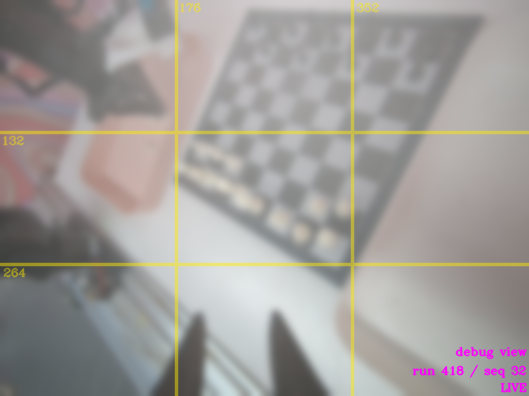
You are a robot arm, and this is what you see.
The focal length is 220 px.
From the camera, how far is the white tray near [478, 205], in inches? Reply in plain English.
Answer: Close to 7.2 in.
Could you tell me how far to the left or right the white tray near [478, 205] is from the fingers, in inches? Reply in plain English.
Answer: Something like 8.0 in to the right.
